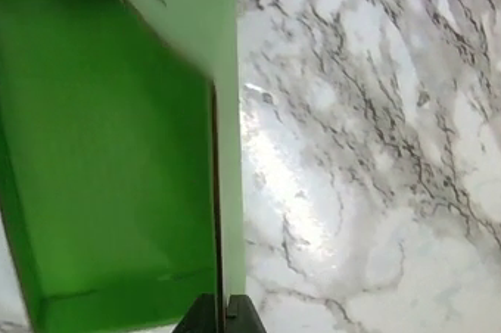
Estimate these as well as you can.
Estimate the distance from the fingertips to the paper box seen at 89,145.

3.6 inches

